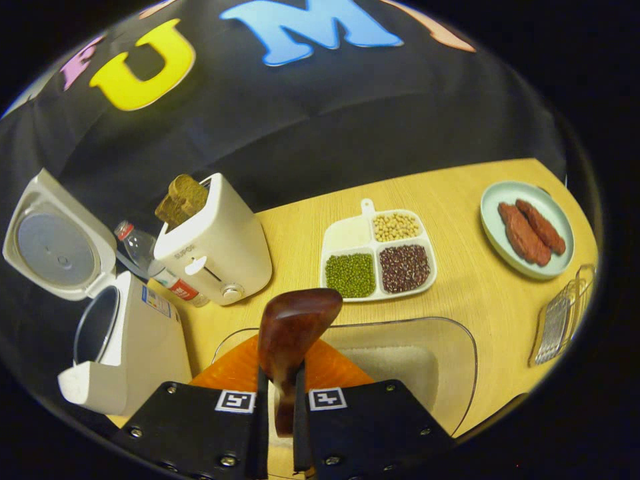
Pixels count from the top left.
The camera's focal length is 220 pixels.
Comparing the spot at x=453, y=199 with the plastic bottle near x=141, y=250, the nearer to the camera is the plastic bottle near x=141, y=250.
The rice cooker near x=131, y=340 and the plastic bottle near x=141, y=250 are 14.7 cm apart.
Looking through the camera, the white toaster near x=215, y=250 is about 22.4 cm away.
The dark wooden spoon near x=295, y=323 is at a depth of 6.9 cm.
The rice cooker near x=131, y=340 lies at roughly 14.0 cm from the camera.
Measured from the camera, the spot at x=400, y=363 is 17.5 cm away.
